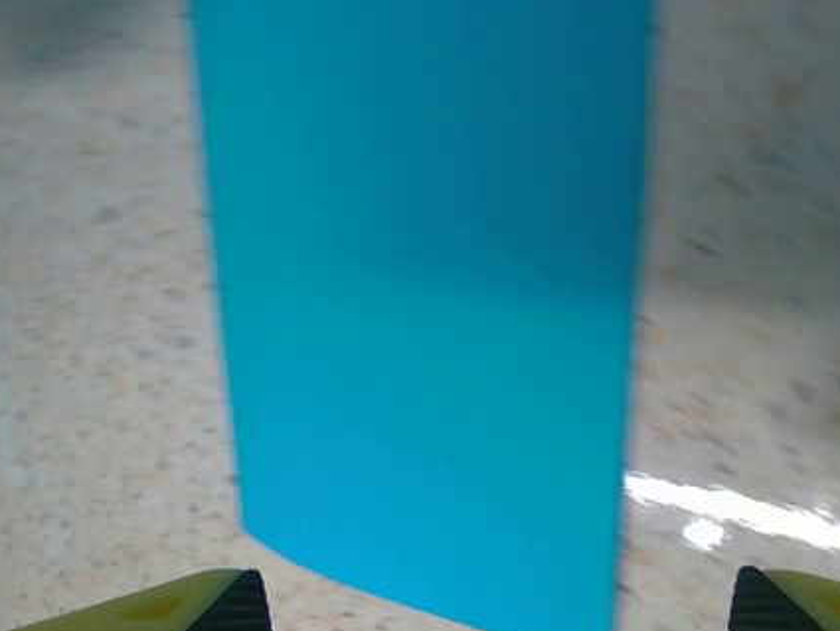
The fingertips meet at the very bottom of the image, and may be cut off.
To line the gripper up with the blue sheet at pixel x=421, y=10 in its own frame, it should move 1.3 centimetres left and 6.1 centimetres up.
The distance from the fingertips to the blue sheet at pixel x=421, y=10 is 9.6 centimetres.
